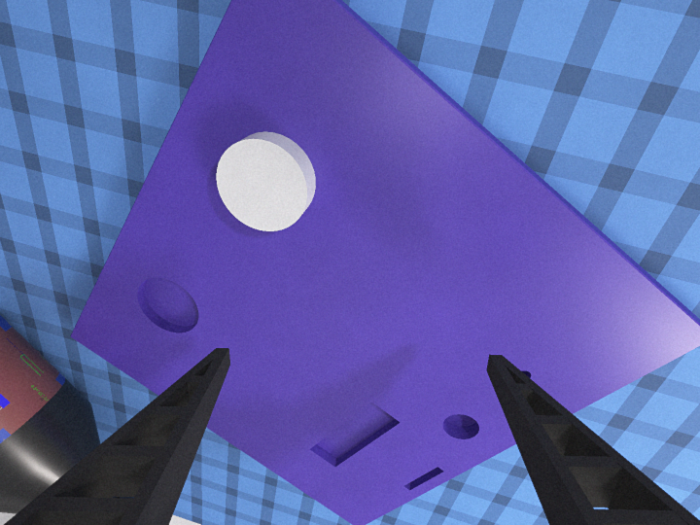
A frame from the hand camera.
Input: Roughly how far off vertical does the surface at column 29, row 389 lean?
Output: 8 deg
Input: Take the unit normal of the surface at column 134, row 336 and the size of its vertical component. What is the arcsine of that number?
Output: 90 deg
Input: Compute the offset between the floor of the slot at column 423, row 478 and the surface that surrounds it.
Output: 0.005 m
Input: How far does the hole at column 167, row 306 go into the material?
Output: 0.005 m
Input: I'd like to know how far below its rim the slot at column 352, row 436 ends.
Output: 0.005 m
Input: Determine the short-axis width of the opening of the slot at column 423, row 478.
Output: 0.004 m
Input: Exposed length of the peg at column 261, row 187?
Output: 0.010 m
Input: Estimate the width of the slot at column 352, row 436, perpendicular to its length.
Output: 0.018 m
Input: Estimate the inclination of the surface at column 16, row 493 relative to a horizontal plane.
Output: 43 deg
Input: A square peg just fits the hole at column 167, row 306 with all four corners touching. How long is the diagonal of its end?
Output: 0.031 m
